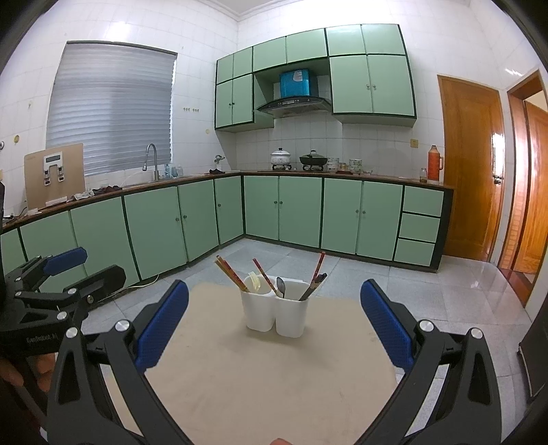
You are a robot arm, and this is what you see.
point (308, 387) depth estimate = 305 millimetres
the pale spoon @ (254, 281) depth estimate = 477 millimetres
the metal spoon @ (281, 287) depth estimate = 448 millimetres
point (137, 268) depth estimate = 1346 millimetres
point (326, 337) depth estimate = 434 millimetres
